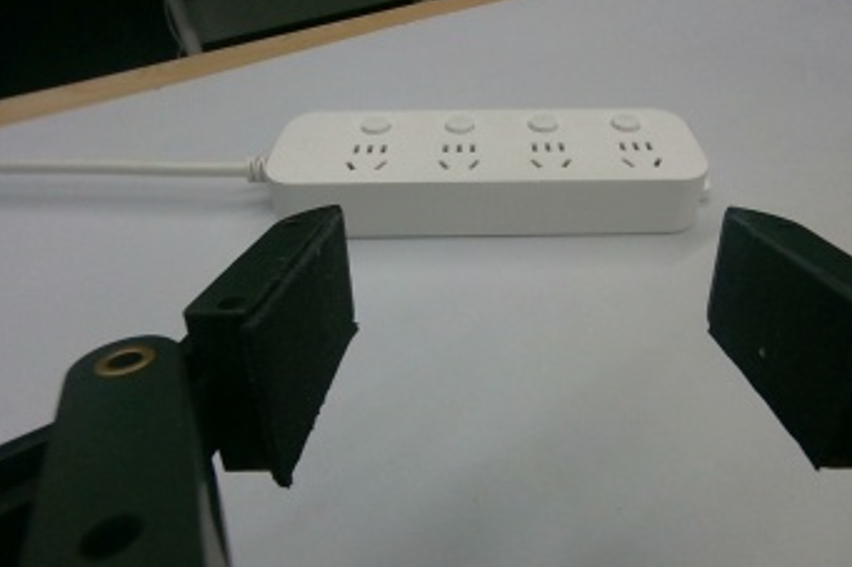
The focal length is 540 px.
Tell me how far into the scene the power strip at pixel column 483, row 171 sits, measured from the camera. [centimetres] 24.7
